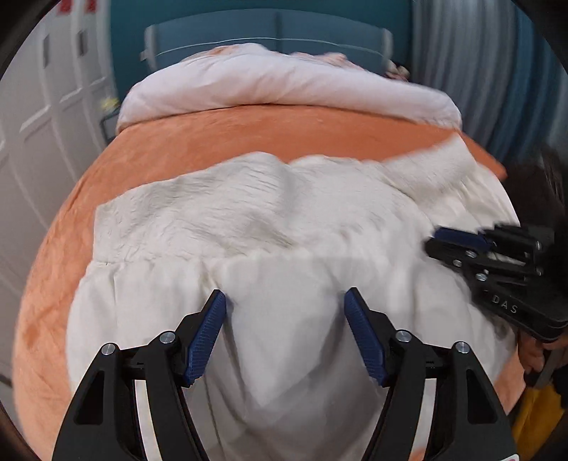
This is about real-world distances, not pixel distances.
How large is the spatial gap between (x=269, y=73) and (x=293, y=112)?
0.189 m

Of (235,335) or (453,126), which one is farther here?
(453,126)

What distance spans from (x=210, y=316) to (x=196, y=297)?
35mm

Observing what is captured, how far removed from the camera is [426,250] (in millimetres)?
149

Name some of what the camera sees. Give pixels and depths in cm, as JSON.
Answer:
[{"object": "orange bed", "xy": [269, 131], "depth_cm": 55.3}, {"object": "large white garment", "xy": [269, 227], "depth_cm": 15.1}]

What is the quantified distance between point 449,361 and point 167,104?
96.3 centimetres

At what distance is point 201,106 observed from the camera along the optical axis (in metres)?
0.688

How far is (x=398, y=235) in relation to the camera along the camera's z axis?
0.153 metres

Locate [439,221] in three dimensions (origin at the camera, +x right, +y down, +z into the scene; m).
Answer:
(0.148, -0.015, 0.172)

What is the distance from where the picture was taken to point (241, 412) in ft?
0.286

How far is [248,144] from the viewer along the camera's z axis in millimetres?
489

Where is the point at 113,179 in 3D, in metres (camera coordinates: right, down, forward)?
(-0.414, -0.141, 0.388)

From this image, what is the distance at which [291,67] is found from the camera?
643mm

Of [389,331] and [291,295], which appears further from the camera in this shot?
[291,295]

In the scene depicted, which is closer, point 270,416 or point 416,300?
point 270,416

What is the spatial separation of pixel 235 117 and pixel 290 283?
0.692 meters

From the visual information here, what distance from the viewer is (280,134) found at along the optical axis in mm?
538

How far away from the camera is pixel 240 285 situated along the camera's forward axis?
0.125m
